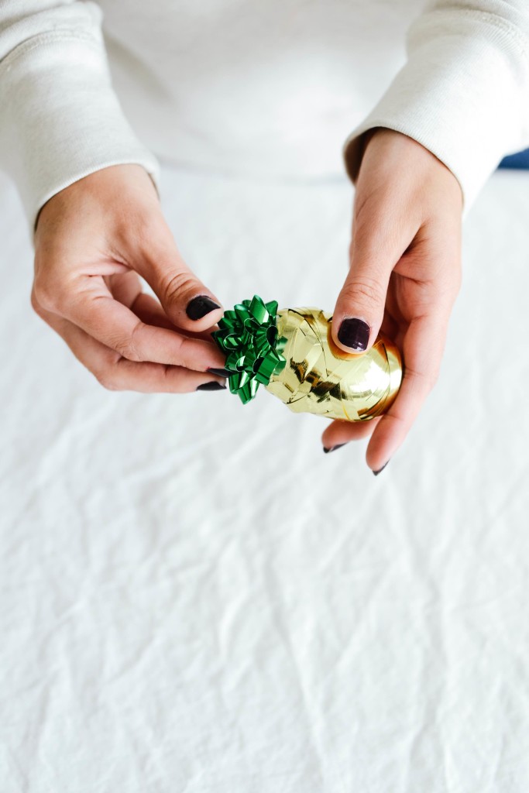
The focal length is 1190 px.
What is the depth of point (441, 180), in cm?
62.9
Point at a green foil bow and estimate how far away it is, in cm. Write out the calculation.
Position in the image: (251, 345)
Opposite edges: (249, 401), (254, 295)
Size in pixels = sqrt((254 - 249)^2 + (401 - 295)^2) = 106 px
Actual size: about 5.3 cm
Depth = focal length * actual size / size in pixels = 1190 * 5.3 / 106 = 59.5 cm
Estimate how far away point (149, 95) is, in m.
0.803
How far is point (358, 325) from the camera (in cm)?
58.5
